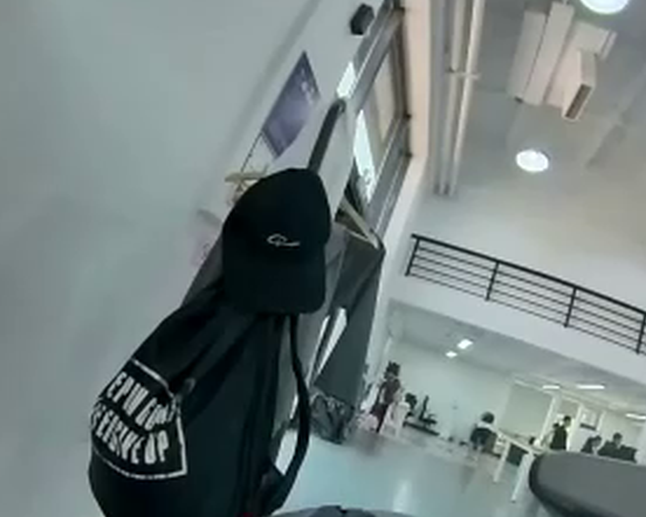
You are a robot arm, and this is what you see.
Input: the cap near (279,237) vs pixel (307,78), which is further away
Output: Pixel (307,78).
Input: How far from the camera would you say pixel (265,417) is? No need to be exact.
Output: 50 cm.
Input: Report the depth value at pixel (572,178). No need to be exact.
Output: 643 cm.
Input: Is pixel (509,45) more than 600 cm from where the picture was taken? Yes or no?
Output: No.
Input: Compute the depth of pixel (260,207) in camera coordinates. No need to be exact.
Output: 55 cm.
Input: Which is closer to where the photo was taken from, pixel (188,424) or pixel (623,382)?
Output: Pixel (188,424).
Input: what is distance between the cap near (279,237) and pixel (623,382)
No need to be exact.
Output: 770 cm.
